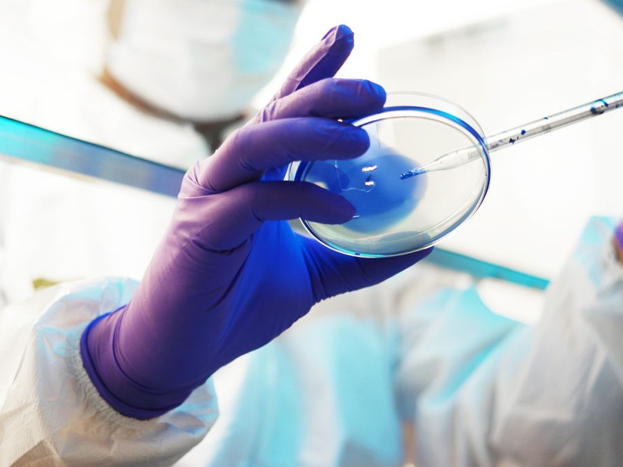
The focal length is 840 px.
Operator: How far away does the white face mask at pixel column 199, row 46 sit from the point where this was shot?
(A) 0.65 m
(B) 1.12 m
Robot: A
Operator: I'm trying to tell which is farther from the camera, point column 38, row 316 or the petri dish at pixel column 395, row 192.
(A) point column 38, row 316
(B) the petri dish at pixel column 395, row 192
Robot: A
Operator: How far back from the lens is the purple nitrile glove at pixel column 243, row 247?
(A) 0.19 m
(B) 0.40 m
Robot: B
